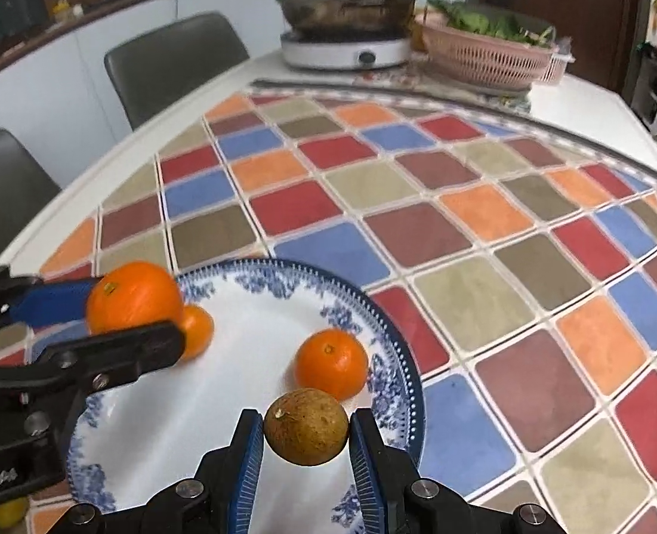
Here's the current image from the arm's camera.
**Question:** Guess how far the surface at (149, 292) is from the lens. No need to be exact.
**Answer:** 0.12 m

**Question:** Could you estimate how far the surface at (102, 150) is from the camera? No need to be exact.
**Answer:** 0.91 m

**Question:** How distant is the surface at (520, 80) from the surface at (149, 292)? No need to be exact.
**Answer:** 0.60 m

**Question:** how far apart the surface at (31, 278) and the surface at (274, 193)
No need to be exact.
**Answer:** 0.24 m

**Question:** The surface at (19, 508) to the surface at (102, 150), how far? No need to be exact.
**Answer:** 1.05 m

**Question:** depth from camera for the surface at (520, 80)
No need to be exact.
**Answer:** 0.47 m

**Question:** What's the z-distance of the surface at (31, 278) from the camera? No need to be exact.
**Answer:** 0.12 m

